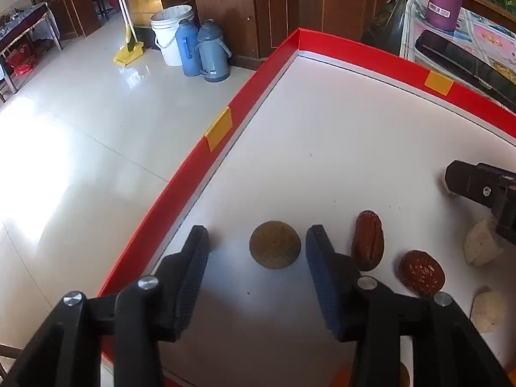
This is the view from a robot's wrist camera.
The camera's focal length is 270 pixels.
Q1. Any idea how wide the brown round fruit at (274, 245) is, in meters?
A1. 0.023

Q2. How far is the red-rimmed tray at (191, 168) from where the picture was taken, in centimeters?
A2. 13.1

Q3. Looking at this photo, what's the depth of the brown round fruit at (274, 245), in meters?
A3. 0.108

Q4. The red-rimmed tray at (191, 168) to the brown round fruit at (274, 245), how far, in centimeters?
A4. 5.6

